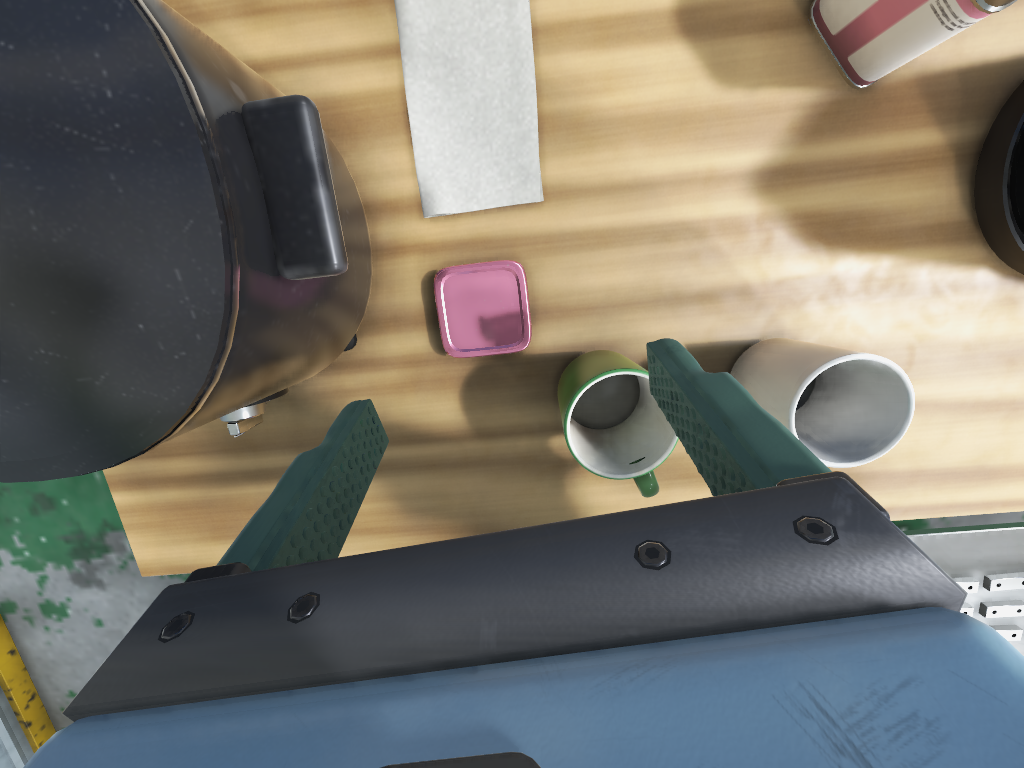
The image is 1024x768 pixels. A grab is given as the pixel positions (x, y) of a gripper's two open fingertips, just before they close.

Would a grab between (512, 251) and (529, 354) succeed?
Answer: No

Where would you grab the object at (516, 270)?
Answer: [[432, 315], [536, 303]]

